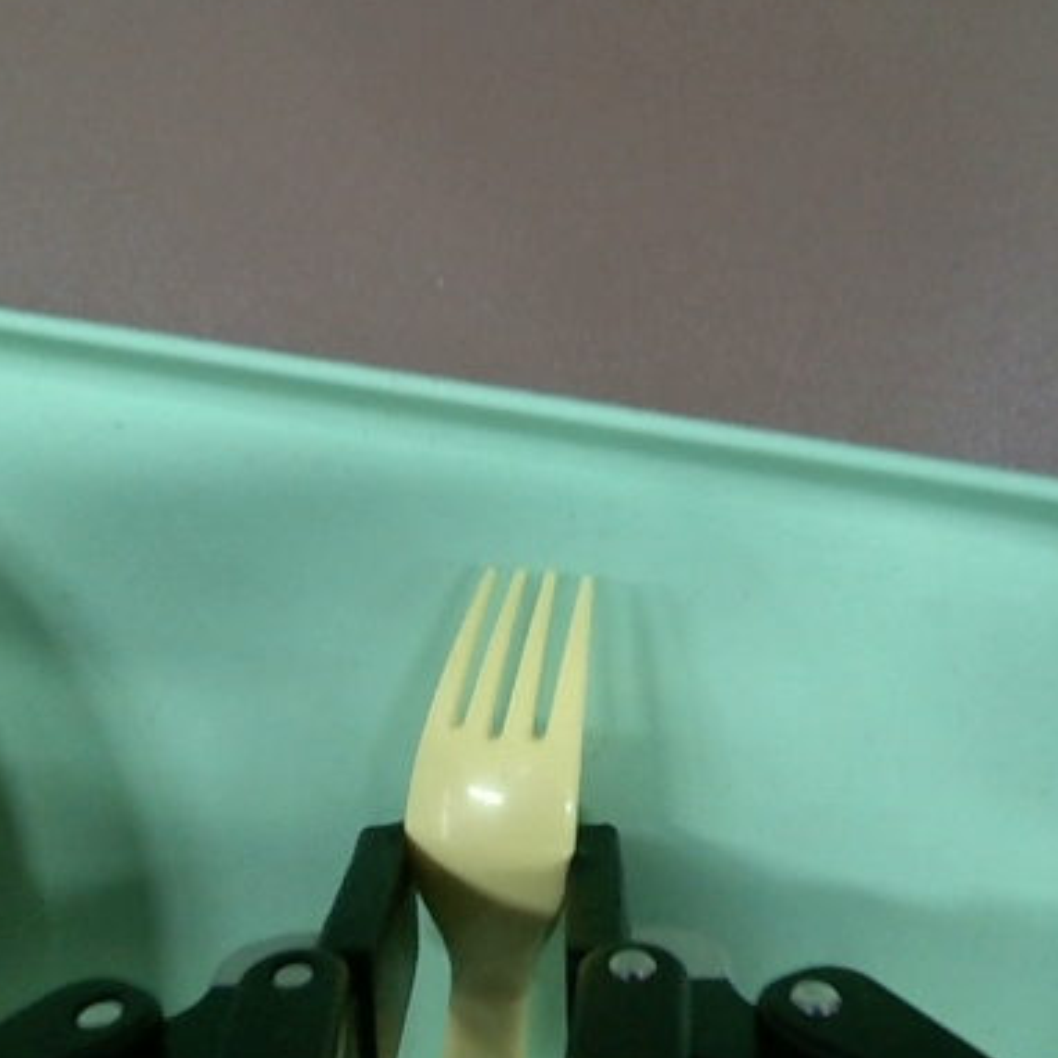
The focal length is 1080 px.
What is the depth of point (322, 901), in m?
0.166
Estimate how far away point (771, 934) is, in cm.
15.7
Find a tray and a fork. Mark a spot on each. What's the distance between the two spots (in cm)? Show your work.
Tray: at (945, 729), depth ≈ 15.5 cm
Fork: at (494, 793), depth ≈ 15.1 cm
Difference across the image ≈ 6.6 cm
Depth difference = 15.5 - 15.1 = 0.4 cm
Distance = √(difference across the image² + depth difference²) = √(6.6² + 0.4²) = 6.6 cm
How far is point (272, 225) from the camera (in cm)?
17.5
